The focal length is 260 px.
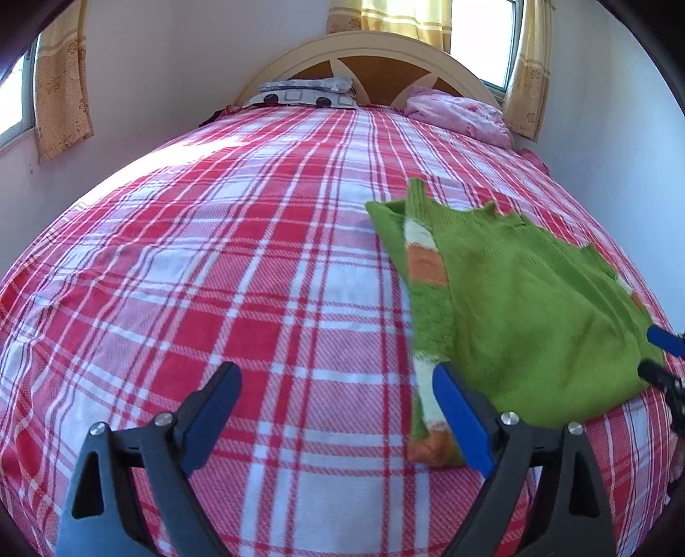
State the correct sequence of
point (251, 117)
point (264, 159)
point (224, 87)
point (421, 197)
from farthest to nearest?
point (224, 87), point (251, 117), point (264, 159), point (421, 197)

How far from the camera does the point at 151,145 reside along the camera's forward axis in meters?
1.15

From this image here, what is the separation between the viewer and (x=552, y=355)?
137 mm

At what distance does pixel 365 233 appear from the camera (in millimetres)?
255

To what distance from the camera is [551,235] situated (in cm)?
30.5

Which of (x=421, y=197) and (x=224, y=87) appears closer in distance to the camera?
(x=421, y=197)

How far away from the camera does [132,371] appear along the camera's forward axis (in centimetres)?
12.8

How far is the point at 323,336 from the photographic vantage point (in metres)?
0.17

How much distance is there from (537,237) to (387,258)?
0.23m

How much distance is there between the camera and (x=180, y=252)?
0.708 ft

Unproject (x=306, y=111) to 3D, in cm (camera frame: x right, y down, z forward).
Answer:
(-12.1, -77.0, 92.2)

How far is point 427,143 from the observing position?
62.3 cm

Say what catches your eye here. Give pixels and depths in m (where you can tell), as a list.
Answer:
- red-and-white plaid bedspread (214,279): 0.196 m
- arched wooden headboard (373,60)

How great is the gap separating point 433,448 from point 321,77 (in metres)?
1.77

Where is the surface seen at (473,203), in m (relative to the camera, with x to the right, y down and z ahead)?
(0.216, -0.138, 0.349)

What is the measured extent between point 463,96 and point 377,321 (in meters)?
1.75

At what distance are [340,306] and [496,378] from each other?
0.12 metres

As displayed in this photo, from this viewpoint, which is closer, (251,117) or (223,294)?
(223,294)
